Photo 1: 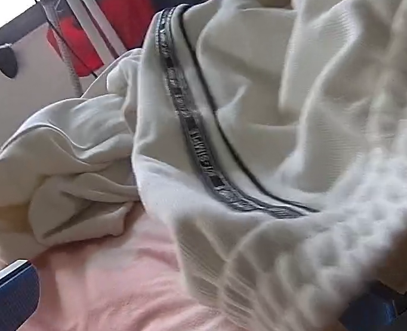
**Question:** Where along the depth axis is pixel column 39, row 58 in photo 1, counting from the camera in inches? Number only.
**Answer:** 64.4

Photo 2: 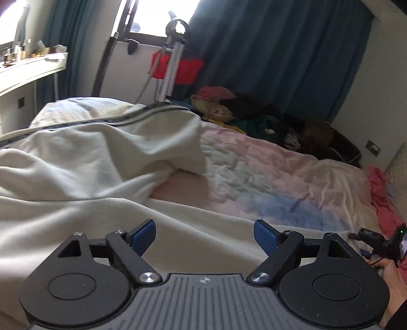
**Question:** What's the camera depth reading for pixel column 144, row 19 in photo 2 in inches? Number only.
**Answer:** 48.6

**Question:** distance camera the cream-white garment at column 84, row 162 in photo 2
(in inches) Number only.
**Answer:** 11.4

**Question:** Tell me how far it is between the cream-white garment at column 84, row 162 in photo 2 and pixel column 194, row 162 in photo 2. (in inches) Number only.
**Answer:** 9.5

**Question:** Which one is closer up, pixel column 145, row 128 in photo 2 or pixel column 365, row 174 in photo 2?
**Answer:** pixel column 145, row 128 in photo 2

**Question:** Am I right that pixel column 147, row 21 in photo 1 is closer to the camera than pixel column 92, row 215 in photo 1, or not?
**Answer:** No.

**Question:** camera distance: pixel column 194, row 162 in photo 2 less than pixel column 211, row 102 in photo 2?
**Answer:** Yes.

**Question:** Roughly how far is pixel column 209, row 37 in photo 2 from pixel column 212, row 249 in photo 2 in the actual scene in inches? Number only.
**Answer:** 61.7

